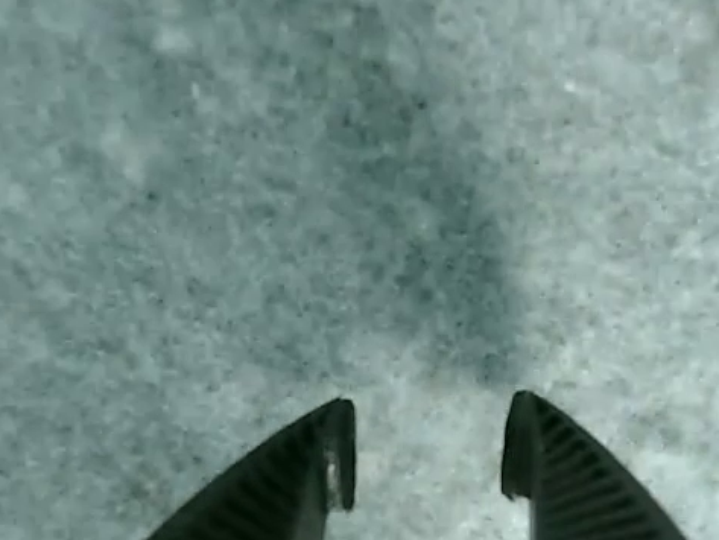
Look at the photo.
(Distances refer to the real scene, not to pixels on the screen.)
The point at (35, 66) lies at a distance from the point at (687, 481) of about 14.3 cm.
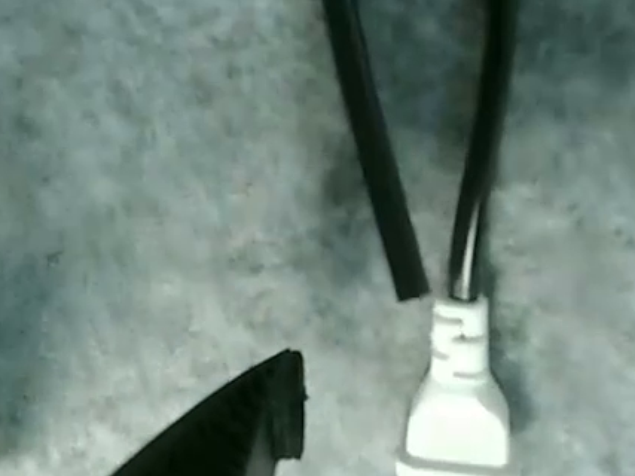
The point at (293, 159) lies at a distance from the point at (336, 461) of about 7.1 cm.
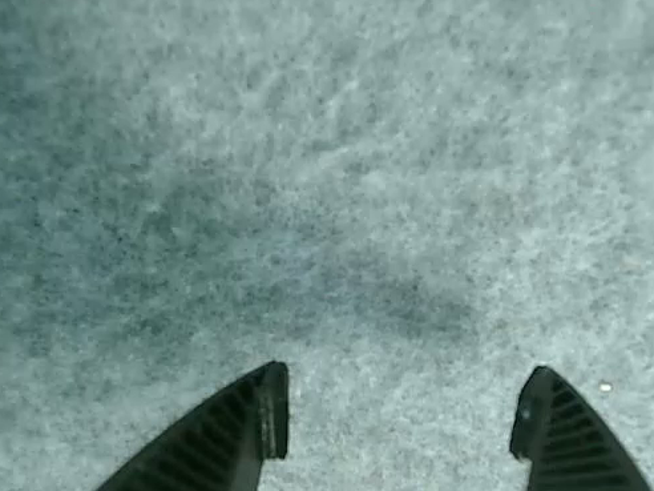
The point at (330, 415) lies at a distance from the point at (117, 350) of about 5.1 cm.
